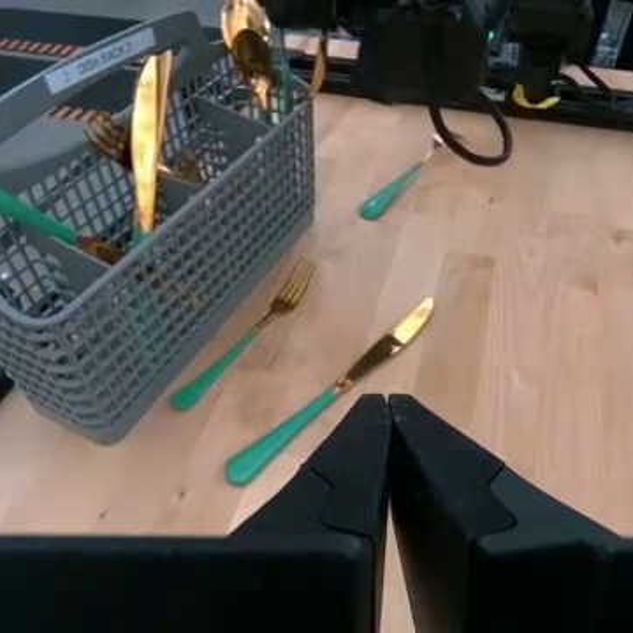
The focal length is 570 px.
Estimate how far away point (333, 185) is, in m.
0.618
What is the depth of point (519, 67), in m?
0.697
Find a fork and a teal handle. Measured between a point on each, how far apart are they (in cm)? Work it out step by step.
Fork: pixel (185, 398), depth ≈ 42.9 cm
Teal handle: pixel (255, 456), depth ≈ 39.5 cm
Offset across the image ≈ 6.8 cm
Depth offset = 42.9 − 39.5 = 3.4 cm
Straight-line distance = √(offset across the image² + depth offset²) = √(6.8² + 3.4²) = 7.6 cm
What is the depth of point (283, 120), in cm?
45.2
